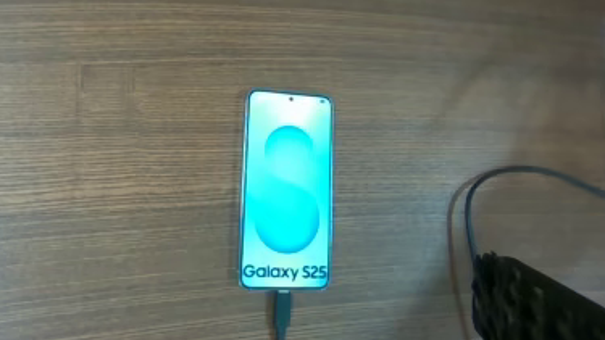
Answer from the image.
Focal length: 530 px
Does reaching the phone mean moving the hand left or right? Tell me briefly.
Right.
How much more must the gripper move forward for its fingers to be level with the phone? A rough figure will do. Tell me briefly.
Something like 268 millimeters.
